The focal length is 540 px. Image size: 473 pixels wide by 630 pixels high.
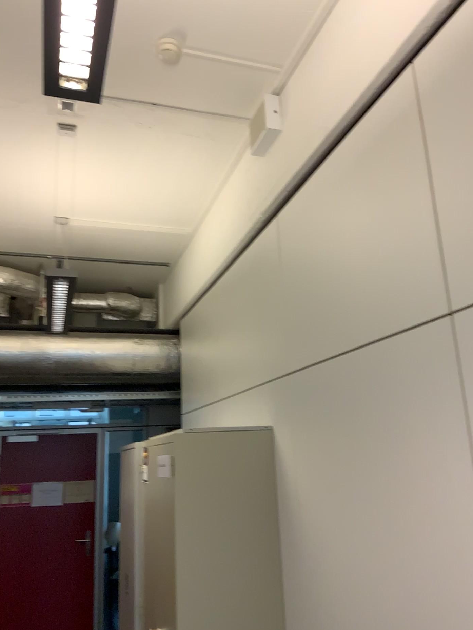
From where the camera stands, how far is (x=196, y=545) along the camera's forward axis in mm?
2465

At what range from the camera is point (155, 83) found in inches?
103

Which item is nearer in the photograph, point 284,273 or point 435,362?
point 435,362

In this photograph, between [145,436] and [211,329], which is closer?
[211,329]

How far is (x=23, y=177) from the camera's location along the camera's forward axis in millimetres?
3436

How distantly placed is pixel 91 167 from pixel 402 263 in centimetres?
224

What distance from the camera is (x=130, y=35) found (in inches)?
91.8

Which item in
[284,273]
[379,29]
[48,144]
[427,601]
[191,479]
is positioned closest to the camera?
[427,601]

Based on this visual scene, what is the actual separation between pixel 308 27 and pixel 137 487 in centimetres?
301

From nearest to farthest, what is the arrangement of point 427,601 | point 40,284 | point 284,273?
point 427,601, point 284,273, point 40,284

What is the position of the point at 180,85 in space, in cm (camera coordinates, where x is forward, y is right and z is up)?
(265, -27, 113)

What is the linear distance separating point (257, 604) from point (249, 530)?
12.3 inches

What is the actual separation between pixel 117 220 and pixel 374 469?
287 centimetres

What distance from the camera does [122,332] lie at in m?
4.73

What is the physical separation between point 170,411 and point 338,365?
307 cm

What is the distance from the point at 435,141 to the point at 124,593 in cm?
399

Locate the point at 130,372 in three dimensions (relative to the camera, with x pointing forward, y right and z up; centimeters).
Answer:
(487, -95, -52)

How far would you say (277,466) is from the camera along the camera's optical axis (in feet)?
8.80

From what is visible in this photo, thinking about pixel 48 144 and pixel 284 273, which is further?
pixel 48 144

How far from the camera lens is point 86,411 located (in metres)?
4.71

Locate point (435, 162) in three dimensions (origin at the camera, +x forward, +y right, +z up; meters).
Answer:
(1.62, 0.60, 0.46)

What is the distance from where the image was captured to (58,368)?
15.3 ft

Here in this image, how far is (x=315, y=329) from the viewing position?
2375 millimetres
